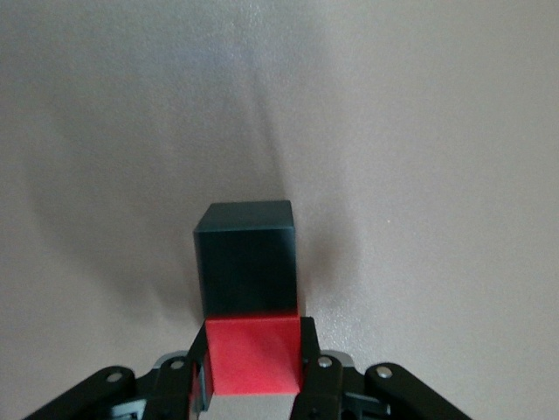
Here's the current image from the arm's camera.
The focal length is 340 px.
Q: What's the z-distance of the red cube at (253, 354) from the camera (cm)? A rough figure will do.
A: 12
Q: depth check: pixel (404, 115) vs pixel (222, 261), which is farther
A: pixel (404, 115)
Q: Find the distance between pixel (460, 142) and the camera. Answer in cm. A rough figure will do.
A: 16
